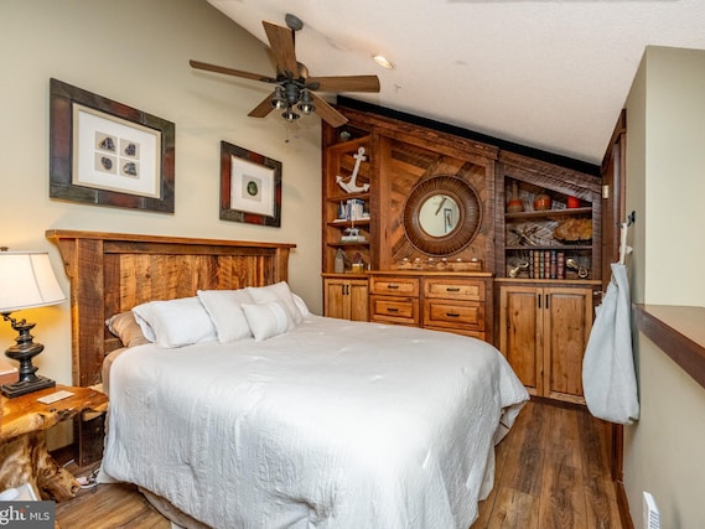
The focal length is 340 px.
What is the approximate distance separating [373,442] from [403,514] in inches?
7.8

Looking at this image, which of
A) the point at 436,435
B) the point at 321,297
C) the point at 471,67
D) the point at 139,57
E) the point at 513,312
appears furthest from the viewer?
the point at 321,297

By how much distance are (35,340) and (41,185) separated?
0.86m

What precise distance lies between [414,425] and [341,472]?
273 mm

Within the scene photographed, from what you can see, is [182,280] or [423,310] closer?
[182,280]

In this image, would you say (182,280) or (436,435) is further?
(182,280)

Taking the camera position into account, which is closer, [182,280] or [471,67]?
[471,67]

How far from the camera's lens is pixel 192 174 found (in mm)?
2781

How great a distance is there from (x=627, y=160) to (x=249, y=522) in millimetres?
2300

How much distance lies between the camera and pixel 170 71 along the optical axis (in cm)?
261

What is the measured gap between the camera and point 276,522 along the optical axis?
1.20 m

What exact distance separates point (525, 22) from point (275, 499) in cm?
210

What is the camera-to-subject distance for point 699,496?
2.79ft

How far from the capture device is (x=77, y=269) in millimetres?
2054

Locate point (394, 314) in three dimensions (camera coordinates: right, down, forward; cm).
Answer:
(43, 50, 346)

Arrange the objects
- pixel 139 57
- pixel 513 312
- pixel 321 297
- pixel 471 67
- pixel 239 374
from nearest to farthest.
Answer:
pixel 239 374, pixel 471 67, pixel 139 57, pixel 513 312, pixel 321 297

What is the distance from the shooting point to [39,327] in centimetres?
200

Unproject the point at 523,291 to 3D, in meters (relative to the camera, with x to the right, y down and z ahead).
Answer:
(1.54, 0.24, 3.03)

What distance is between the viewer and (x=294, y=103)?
2214 mm

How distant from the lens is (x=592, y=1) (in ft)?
3.87

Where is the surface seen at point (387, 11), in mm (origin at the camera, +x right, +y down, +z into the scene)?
(189, -1348, 1834)

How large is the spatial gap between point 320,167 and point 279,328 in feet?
7.79

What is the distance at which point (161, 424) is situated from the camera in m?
1.60
